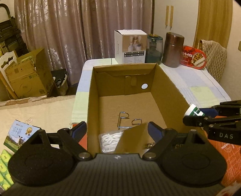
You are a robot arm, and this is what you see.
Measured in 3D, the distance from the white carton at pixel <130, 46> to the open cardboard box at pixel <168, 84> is 29.9 cm.
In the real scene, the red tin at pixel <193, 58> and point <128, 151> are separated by 67.3 cm, point to point.
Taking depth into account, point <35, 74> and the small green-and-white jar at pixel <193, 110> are 102.7 cm apart.
